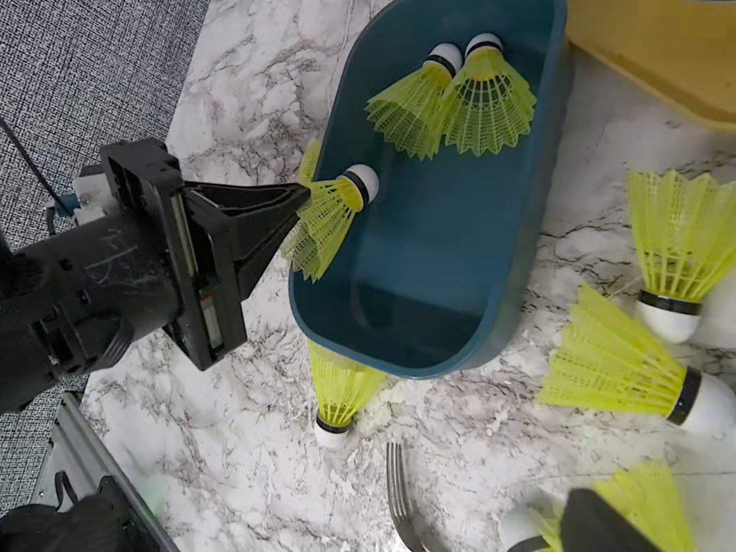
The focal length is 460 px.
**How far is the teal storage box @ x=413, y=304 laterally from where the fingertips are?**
right by 5.7 cm

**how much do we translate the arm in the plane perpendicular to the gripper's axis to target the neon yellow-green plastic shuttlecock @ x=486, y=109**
right by 10.4 cm, then up by 3.3 cm

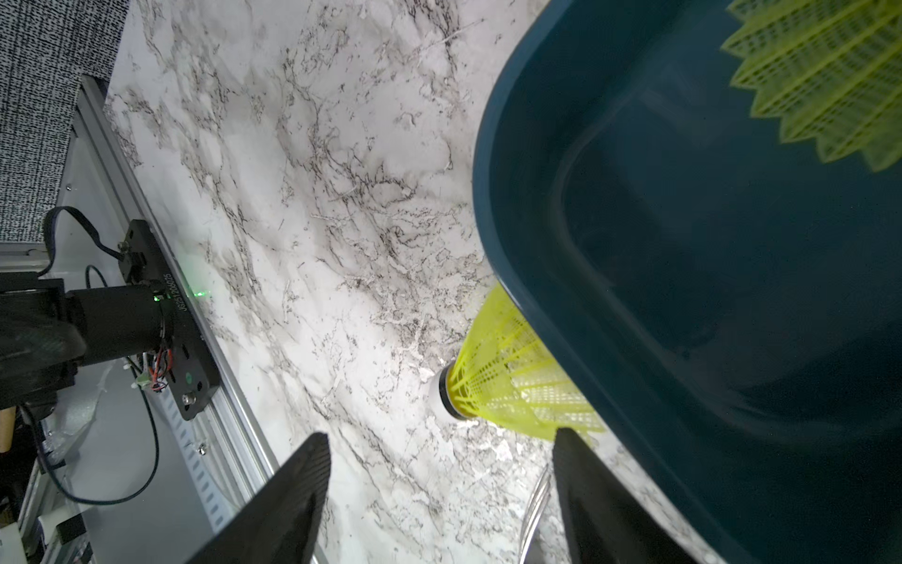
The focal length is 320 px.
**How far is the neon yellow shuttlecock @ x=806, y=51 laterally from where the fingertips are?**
right by 12.0 cm

